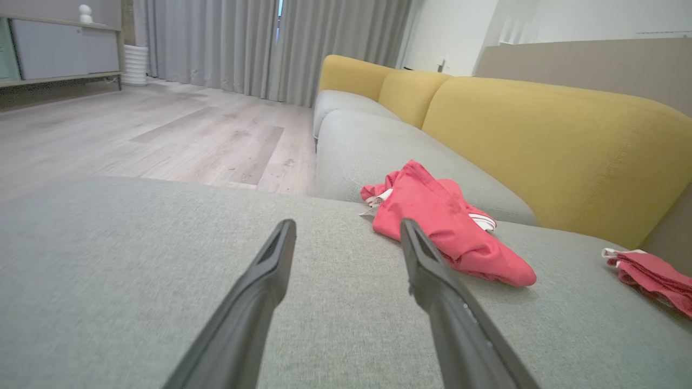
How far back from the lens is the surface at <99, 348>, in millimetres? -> 157 millimetres
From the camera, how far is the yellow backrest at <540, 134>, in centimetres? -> 79.0 centimetres
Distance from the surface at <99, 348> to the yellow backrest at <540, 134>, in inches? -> 40.4 inches
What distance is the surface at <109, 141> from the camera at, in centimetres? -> 128.3 centimetres
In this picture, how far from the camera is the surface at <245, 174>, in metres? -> 1.296 metres
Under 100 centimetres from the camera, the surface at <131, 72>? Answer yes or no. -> no
